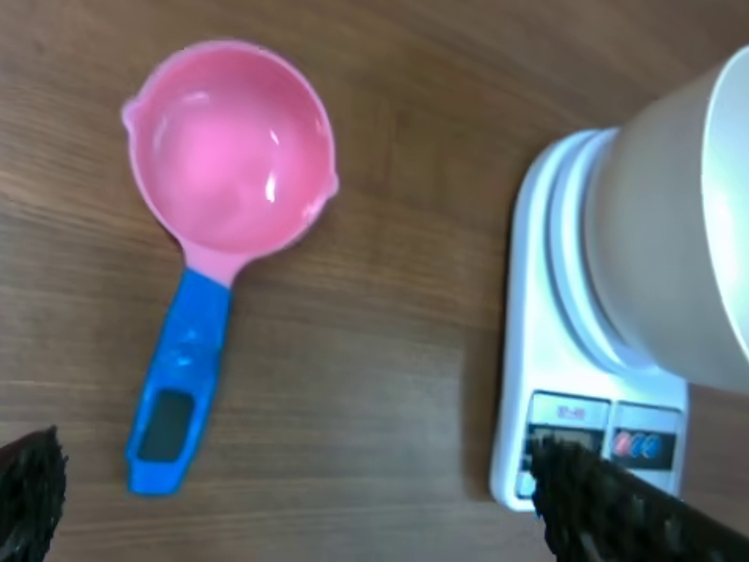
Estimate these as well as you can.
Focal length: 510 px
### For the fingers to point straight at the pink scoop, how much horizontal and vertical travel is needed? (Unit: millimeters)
Left 33mm, up 31mm.

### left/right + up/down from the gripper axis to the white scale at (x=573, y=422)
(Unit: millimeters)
Right 141mm, down 113mm.

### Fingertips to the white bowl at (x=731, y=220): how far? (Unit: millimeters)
337mm.

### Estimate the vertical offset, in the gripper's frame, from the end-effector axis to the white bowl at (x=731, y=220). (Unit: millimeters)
Down 28mm.

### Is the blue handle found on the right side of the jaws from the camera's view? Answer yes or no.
No.

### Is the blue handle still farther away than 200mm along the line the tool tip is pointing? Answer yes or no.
No.

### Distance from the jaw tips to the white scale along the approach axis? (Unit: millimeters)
138mm.

